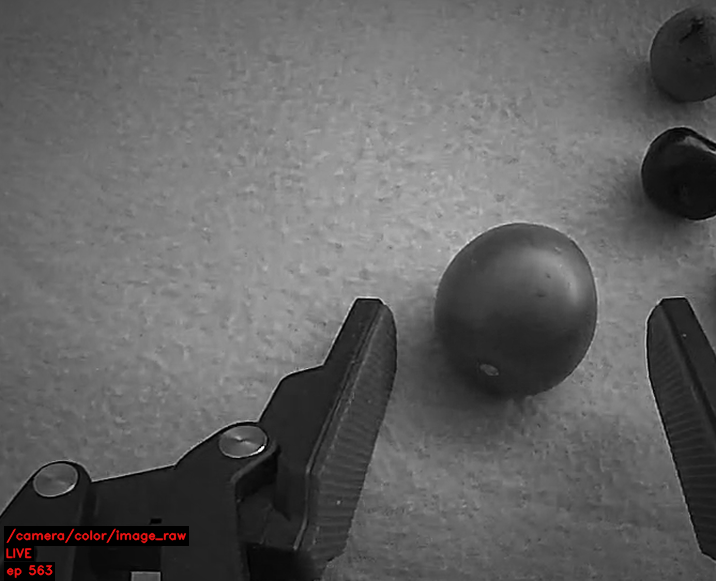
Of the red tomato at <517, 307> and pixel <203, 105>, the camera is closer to the red tomato at <517, 307>.
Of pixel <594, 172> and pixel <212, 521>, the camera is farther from pixel <594, 172>.
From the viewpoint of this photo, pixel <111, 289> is 13 centimetres away.
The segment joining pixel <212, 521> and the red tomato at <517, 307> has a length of 6 centimetres.
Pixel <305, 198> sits 14 centimetres from the camera.
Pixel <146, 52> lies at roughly 16 centimetres from the camera.
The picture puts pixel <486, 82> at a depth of 16 centimetres.
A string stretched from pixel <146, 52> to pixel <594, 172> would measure 12 centimetres.
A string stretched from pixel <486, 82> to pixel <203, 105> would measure 7 centimetres.
